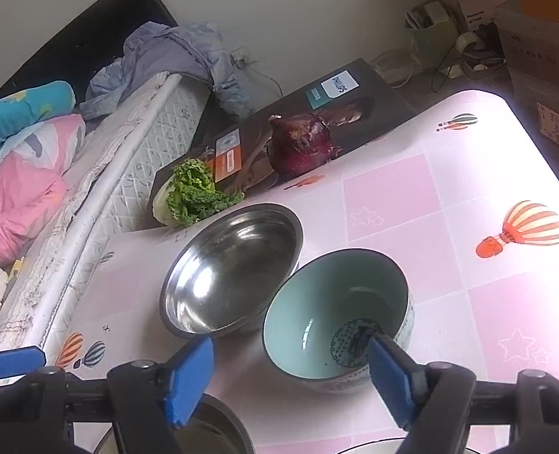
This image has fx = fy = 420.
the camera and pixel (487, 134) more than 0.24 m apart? yes
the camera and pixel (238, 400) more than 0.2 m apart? yes
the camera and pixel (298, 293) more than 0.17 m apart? yes
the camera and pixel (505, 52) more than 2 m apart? no
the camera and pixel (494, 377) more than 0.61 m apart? no
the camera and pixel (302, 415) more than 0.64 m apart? no
